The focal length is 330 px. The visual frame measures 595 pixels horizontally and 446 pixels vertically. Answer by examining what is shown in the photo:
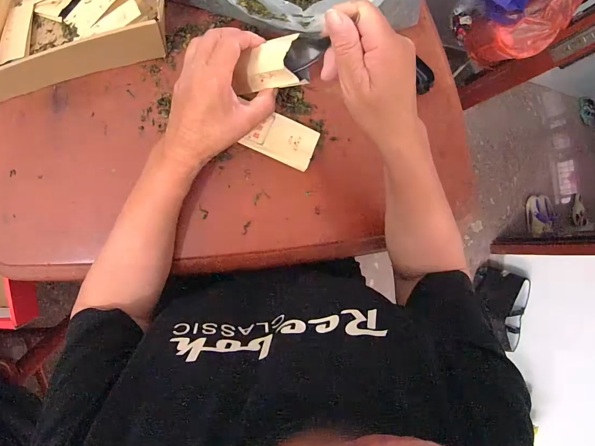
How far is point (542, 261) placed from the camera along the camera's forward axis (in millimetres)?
1383

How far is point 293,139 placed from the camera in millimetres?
386

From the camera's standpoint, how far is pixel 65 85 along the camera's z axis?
31.7 centimetres

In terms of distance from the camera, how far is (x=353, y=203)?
41.8 centimetres

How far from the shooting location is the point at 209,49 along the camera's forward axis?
26.6 cm

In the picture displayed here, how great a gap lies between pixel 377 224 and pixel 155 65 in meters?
0.35

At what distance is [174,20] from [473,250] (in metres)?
1.61

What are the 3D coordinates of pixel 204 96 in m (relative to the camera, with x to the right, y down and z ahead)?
(-0.080, -0.112, 0.267)

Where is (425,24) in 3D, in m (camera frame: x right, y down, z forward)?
(0.244, -0.338, 0.476)

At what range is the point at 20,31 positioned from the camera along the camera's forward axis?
0.28 m

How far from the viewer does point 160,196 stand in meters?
0.29

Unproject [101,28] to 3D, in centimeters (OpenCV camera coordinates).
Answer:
(-24.8, -25.2, 31.6)

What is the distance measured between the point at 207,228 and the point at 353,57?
249mm

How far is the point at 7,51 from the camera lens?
27.2 centimetres

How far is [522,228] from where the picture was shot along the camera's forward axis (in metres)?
1.60
